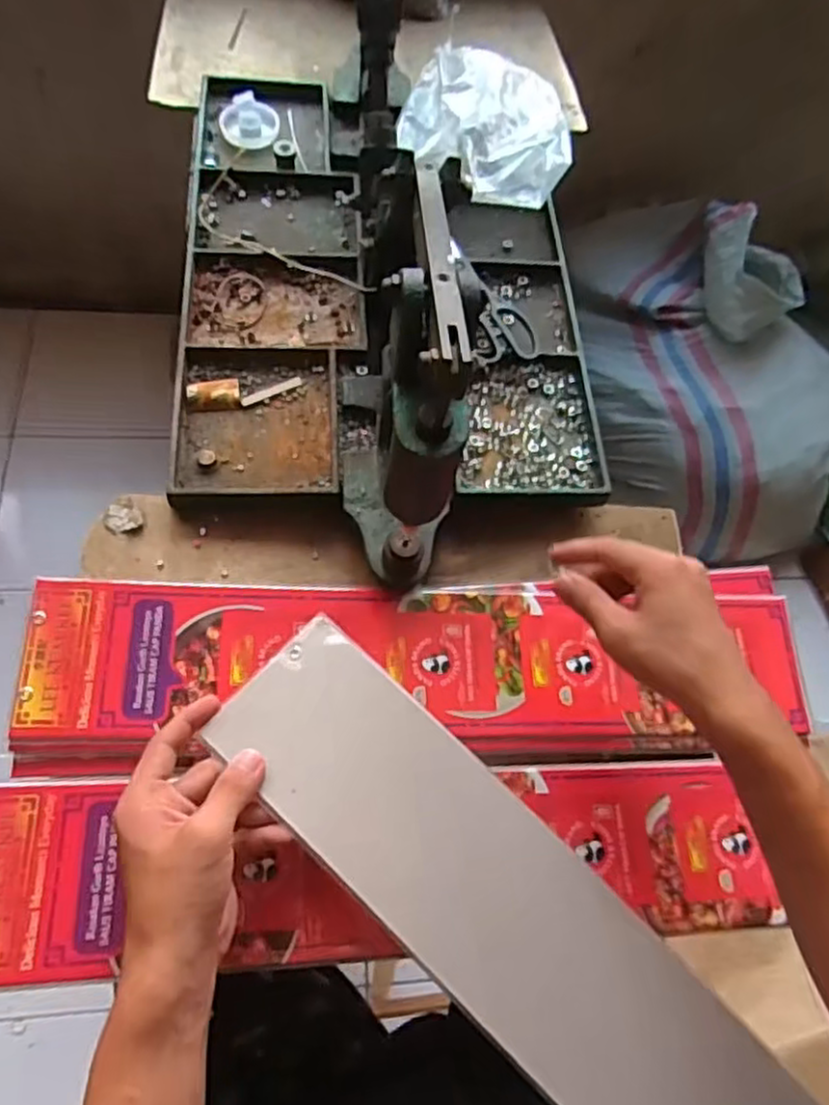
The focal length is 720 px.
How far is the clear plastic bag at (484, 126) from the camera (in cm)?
75.2
